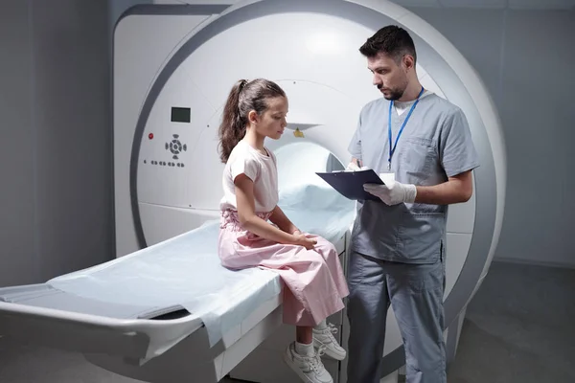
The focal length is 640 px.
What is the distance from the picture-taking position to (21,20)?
8.70 ft

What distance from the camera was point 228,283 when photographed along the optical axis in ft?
4.68

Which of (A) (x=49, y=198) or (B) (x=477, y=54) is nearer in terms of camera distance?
(A) (x=49, y=198)

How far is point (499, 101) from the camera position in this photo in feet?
11.5

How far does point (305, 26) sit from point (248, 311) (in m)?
1.13

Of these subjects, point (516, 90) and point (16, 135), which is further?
point (516, 90)

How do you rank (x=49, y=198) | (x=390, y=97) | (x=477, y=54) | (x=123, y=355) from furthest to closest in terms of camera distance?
1. (x=477, y=54)
2. (x=49, y=198)
3. (x=390, y=97)
4. (x=123, y=355)

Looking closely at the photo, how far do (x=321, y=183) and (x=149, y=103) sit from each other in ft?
2.37

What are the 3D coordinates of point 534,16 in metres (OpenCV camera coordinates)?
(1.30, -0.92, 3.35)

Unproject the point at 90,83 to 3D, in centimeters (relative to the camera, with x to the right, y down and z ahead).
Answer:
(-96, -53, 310)

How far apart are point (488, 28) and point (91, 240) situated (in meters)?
2.33

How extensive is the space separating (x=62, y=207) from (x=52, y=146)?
0.30 metres

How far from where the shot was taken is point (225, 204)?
165 centimetres

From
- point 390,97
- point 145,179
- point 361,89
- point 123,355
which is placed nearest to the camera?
point 123,355

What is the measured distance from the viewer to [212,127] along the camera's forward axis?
7.43 ft

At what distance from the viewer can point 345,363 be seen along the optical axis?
83.6 inches

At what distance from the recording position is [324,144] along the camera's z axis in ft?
6.91

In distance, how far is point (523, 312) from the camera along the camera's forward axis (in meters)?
3.04

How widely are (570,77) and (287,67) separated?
78.0 inches

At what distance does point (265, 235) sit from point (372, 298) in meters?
0.41

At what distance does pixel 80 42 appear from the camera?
301cm

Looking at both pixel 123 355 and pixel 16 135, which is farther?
pixel 16 135

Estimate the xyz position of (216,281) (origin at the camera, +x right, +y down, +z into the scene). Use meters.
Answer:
(-0.16, 0.20, 1.45)
